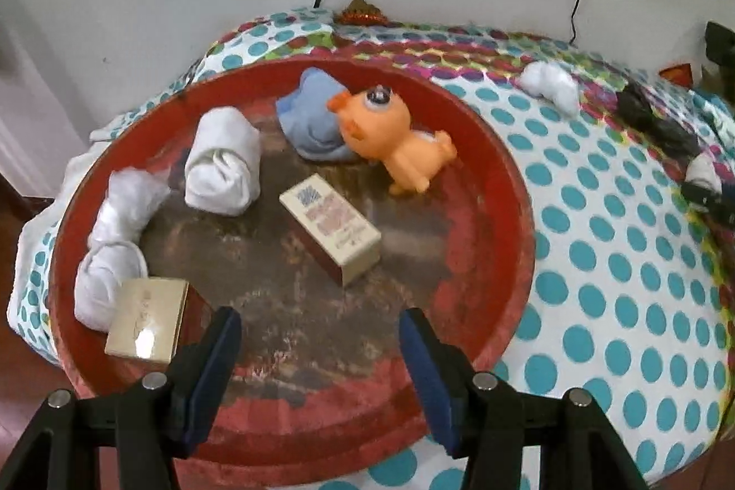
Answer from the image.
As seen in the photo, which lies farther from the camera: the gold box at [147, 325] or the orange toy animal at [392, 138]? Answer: the orange toy animal
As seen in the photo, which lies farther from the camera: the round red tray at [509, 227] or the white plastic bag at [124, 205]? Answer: the white plastic bag
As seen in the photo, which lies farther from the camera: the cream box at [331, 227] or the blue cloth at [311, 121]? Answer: the blue cloth
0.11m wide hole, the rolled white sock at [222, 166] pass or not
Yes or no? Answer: yes
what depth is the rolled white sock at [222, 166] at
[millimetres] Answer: about 209mm
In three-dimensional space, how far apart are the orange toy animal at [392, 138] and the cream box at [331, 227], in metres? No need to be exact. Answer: about 0.06m
